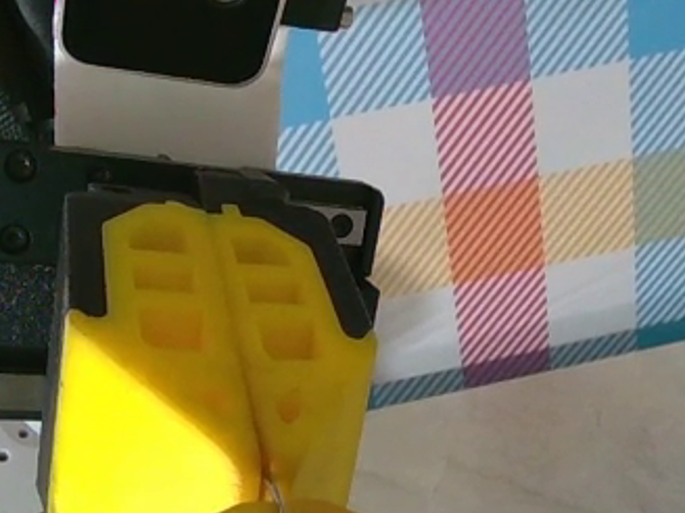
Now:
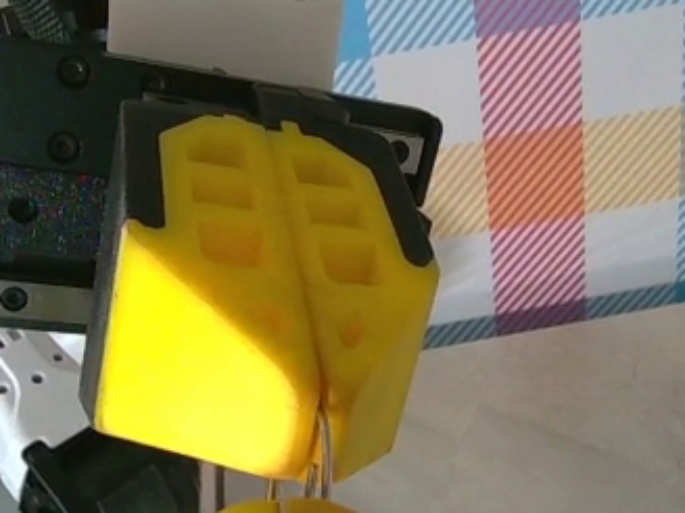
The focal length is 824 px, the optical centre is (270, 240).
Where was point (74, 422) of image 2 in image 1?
[33, 505]
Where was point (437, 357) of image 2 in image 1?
[404, 413]
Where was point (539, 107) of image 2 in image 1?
[495, 163]
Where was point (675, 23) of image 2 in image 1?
[621, 80]
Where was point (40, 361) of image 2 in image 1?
[5, 438]
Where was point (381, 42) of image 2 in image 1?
[339, 104]
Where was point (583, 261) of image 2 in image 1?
[545, 311]
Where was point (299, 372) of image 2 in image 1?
moved
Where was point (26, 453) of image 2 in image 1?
out of view
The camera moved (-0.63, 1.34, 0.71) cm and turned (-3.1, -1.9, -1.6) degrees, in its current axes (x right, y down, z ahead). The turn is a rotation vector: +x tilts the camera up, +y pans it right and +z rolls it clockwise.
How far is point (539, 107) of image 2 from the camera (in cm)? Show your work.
Same point in image 1: (495, 163)
Lens distortion: small
Without the rotation = (495, 163) rotated by (3.1, 1.9, 1.6) degrees = (529, 124)
Shift in y = 124 - 107 = 17 px
Pixels from centre = 124 - 240 = -116 px
Depth = (focal length * move down - pixels from centre * move ahead) / shift = (824 * 1.34 - (-116) * 0.71) / 17 = (1104.16 - (-82.36)) / 17 = 1186.52 / 17 = 69.8 cm
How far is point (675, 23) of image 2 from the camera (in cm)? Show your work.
Same point in image 1: (621, 80)
Lens distortion: small
Without the rotation = (621, 80) rotated by (3.1, 1.9, 1.6) degrees = (663, 41)
Shift in y = 41 - 23 = 18 px
Pixels from centre = 41 - 240 = -199 px
Depth = (focal length * move down - pixels from centre * move ahead) / shift = (824 * 1.34 - (-199) * 0.71) / 18 = (1104.16 - (-141.29)) / 18 = 1245.45 / 18 = 69.2 cm
